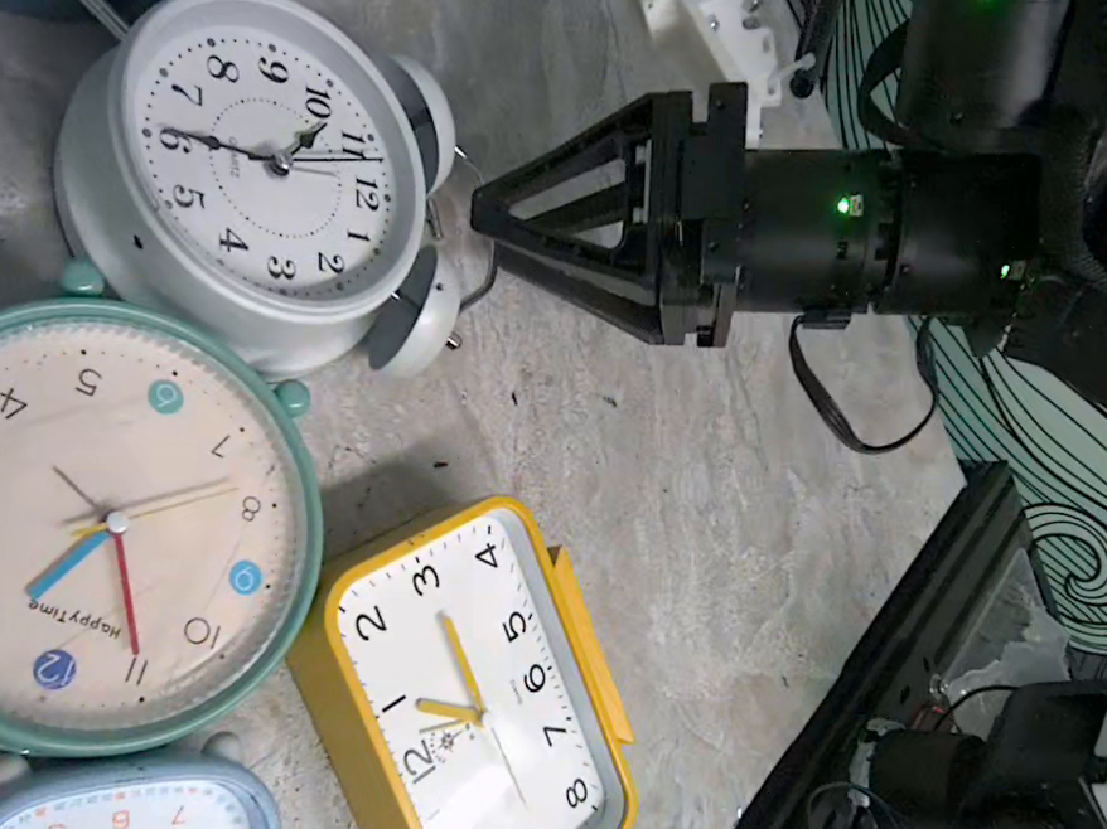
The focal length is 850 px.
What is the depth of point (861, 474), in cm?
55.6
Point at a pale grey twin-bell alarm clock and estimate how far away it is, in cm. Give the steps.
Position in the image: (246, 169)
Edges: (203, 327), (351, 39)
Span in the image = √((351 − 203)² + (327 − 39)²) = 324 px
Actual span ≈ 11.2 cm
Distance from the camera = focal length × actual span / span in the image = 850 × 11.2 / 324 = 29.4 cm
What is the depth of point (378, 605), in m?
0.315
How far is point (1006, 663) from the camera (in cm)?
64.5
